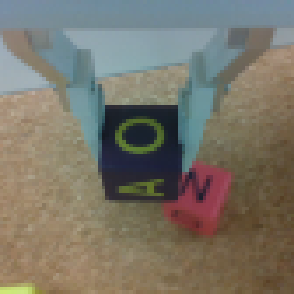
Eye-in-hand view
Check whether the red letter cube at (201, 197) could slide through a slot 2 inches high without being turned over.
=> Yes
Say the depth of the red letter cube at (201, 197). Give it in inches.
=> Around 8.8 inches
